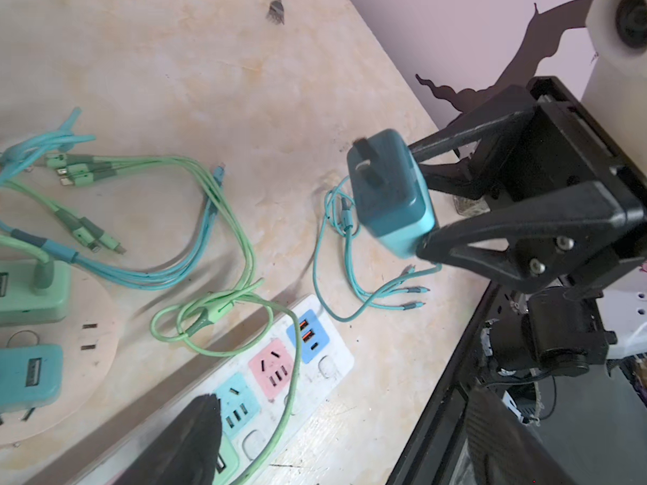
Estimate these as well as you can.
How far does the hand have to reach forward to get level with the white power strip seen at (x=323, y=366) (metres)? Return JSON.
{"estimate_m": 0.169}
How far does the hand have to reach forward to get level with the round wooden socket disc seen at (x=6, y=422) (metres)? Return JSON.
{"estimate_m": 0.070}
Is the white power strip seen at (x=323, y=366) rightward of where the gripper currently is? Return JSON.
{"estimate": false}
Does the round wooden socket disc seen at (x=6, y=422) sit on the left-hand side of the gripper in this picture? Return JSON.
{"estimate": true}
